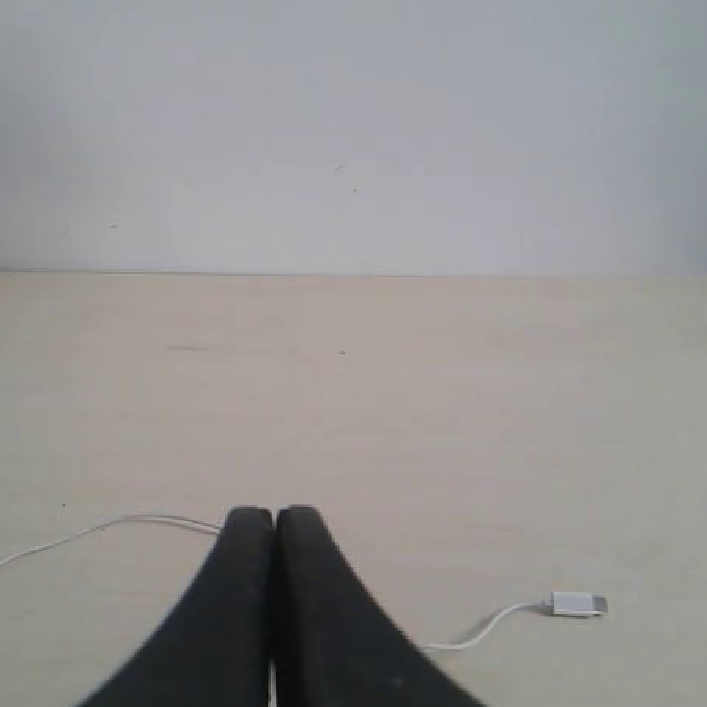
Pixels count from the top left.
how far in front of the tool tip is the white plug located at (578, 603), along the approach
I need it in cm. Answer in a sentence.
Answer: Looking down the gripper's axis, the fingertips are behind the white plug located at (578, 603) by 20.0 cm.
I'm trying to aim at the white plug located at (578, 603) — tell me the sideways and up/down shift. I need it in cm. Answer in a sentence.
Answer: Aiming the tool tip at the white plug located at (578, 603) without moving forward requires 14.6 cm to the right and 16.8 cm down.
